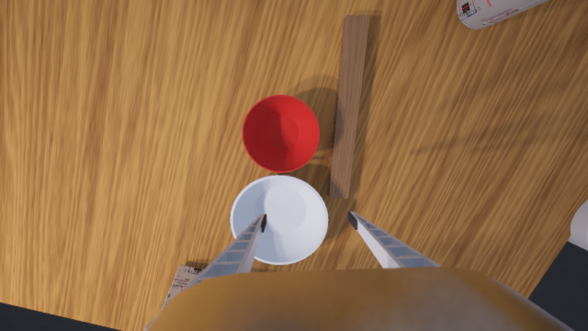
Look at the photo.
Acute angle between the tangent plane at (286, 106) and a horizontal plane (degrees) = 55
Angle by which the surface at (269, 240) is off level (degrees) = 44
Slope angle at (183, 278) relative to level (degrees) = 90
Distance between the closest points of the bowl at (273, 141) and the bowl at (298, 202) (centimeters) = 0.5
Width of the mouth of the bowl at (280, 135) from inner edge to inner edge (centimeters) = 7.8
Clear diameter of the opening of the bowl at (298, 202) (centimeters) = 10.8
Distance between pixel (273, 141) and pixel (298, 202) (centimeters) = 8.6
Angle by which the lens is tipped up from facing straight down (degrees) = 14
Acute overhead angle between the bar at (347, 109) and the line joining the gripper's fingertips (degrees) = 86
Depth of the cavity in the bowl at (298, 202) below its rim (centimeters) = 3.1
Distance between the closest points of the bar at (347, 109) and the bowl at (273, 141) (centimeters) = 2.7
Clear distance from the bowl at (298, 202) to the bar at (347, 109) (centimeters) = 1.3
